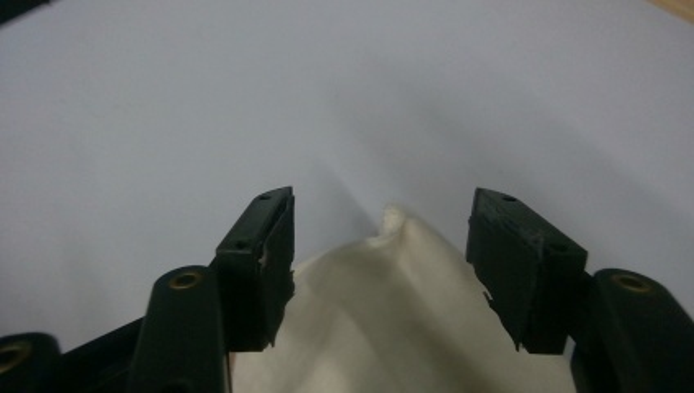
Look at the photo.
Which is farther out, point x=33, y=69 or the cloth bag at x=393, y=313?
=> point x=33, y=69
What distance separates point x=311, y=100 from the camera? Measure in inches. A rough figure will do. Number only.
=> 7
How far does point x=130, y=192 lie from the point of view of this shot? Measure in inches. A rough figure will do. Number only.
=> 6
